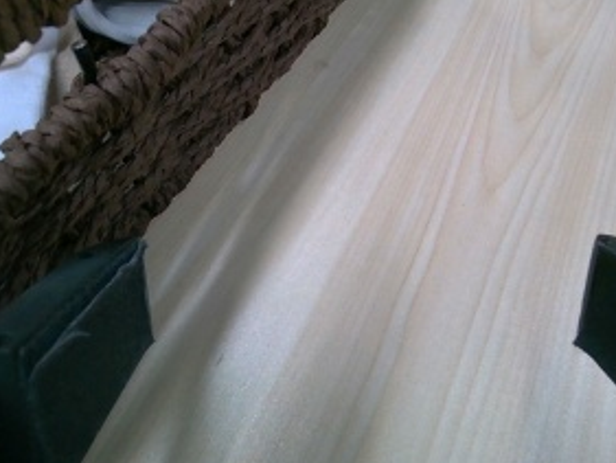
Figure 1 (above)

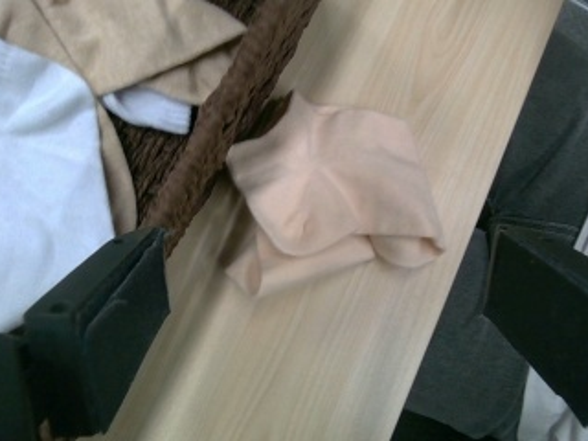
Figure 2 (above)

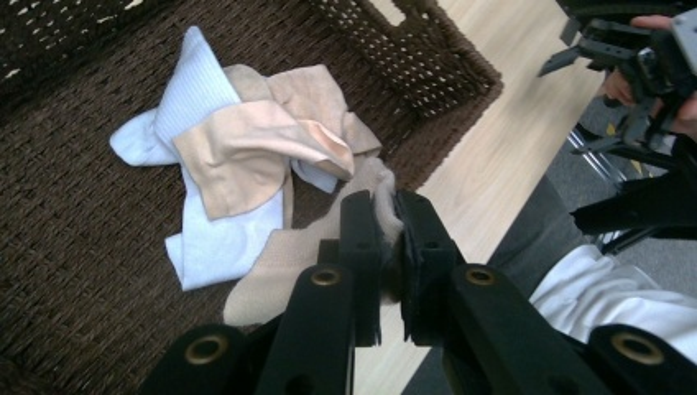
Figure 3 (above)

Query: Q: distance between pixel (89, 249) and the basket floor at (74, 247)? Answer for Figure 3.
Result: Around 0.010 m, point to point.
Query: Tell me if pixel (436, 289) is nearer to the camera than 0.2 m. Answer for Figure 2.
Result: no
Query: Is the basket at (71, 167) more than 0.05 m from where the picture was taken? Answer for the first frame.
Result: yes
